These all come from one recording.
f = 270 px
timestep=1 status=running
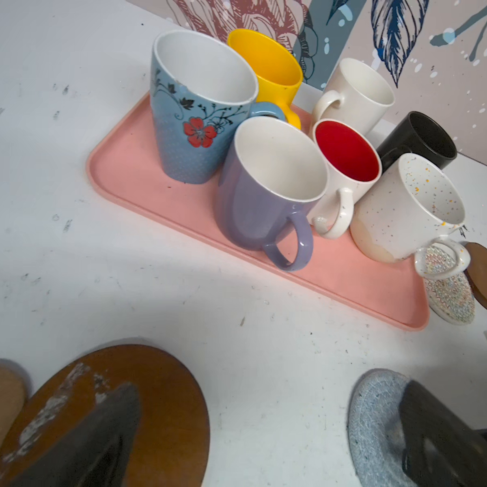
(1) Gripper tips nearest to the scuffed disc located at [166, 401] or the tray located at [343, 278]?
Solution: scuffed disc
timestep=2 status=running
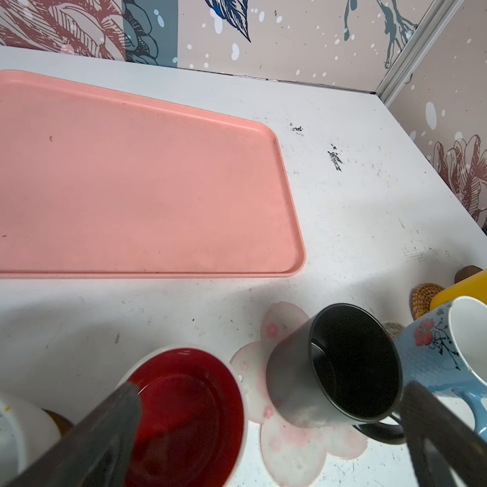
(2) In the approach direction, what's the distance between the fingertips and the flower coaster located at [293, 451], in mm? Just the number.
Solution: 80
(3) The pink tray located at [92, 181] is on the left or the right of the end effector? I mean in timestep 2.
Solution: left
